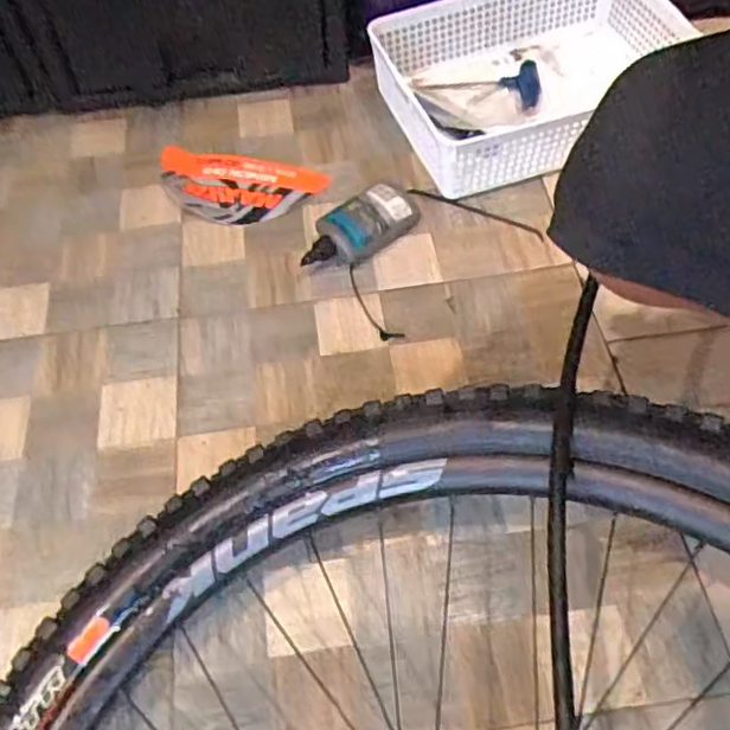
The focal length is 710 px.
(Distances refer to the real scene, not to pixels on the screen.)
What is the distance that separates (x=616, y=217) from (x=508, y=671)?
1.074 ft

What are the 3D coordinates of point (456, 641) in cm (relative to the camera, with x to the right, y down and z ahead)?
(6.7, 20.3, 52.2)

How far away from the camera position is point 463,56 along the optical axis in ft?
2.954

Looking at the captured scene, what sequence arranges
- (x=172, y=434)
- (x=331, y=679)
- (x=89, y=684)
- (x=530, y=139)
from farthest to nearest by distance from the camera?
(x=530, y=139), (x=172, y=434), (x=331, y=679), (x=89, y=684)

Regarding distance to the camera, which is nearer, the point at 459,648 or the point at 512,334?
the point at 459,648

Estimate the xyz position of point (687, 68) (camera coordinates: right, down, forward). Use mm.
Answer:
(166, -153, 367)

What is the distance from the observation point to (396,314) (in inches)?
27.18

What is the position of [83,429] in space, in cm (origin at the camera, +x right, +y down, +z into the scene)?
(-25.3, 5.8, 64.0)

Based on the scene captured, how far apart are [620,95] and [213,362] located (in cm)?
43.0

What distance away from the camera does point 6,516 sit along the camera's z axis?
0.594 m

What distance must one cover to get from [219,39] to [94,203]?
0.257 meters

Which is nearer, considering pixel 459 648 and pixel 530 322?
pixel 459 648

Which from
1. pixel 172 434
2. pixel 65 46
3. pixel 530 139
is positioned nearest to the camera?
pixel 172 434

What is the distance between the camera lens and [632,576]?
1.780 ft

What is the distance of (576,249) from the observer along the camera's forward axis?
0.390 meters

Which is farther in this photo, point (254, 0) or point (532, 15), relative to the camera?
point (532, 15)

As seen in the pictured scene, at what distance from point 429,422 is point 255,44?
60.3 cm

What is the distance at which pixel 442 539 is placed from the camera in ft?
1.843

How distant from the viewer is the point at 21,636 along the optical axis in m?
0.536

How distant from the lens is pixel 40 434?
0.637 m

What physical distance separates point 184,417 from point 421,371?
219mm

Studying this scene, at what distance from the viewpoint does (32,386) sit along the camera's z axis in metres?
0.662

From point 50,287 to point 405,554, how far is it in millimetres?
448
